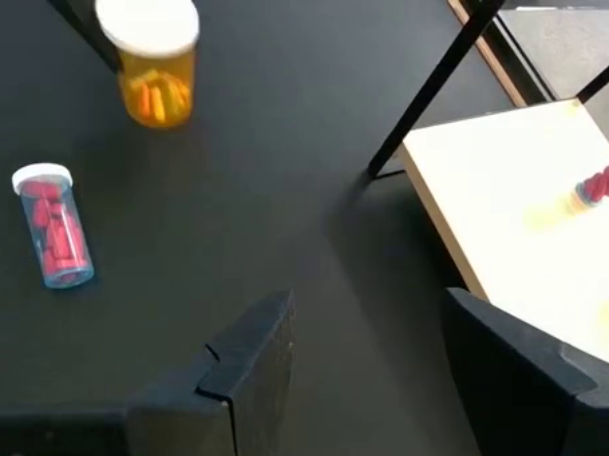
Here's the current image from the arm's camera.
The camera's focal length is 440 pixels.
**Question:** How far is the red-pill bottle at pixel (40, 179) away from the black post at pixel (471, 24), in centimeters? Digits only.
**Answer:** 23.1

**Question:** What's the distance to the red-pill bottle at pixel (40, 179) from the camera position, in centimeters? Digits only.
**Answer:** 22.3

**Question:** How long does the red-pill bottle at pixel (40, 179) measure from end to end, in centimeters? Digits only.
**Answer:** 6.6

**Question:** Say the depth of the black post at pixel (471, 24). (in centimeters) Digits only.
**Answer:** 21.0

